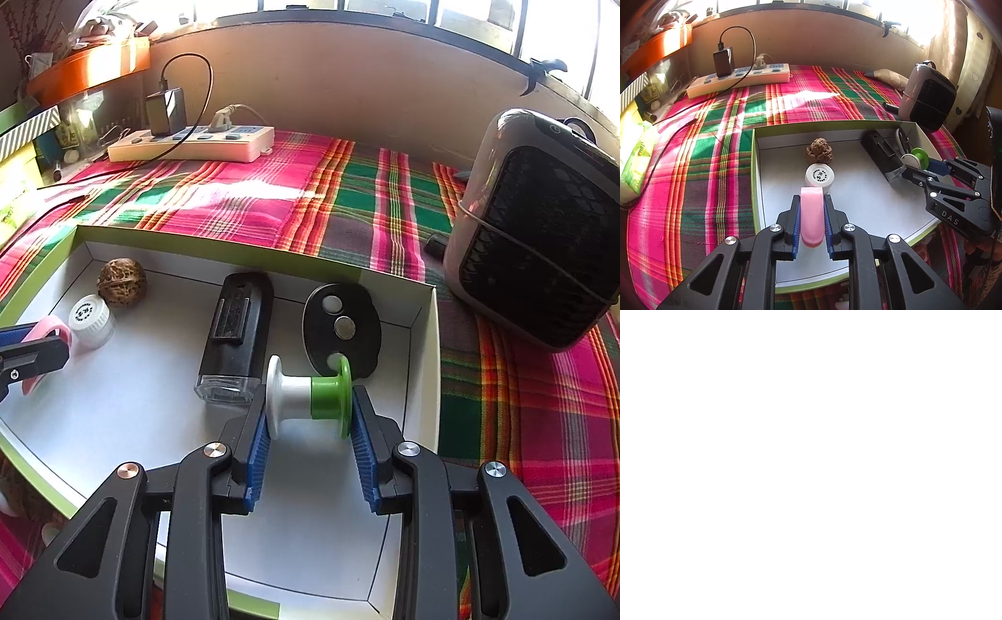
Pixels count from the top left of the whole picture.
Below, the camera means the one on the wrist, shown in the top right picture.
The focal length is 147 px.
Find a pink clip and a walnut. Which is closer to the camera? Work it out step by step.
Pink clip: pixel (811, 214), depth ≈ 10.3 cm
Walnut: pixel (819, 152), depth ≈ 14.1 cm
Comparison: 10.3 < 14.1
Closer: pink clip
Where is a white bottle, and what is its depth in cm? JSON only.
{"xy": [819, 177], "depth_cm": 13.2}
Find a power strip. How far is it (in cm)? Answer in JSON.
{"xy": [752, 79], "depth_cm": 25.9}
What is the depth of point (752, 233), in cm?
11.3
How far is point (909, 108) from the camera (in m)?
0.21
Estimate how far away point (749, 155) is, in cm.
16.1
